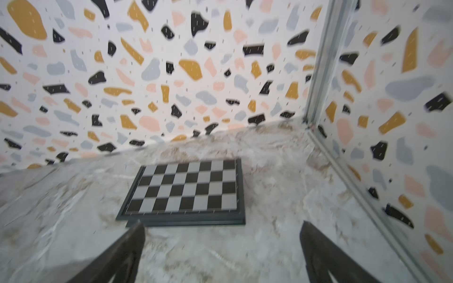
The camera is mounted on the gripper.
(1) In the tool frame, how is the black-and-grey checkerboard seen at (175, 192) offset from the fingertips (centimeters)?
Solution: The gripper should go 10.1 centimeters left, 14.6 centimeters down and 18.5 centimeters forward.
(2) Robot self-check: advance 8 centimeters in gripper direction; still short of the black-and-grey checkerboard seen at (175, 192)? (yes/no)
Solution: yes
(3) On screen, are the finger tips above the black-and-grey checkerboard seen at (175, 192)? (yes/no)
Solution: No.
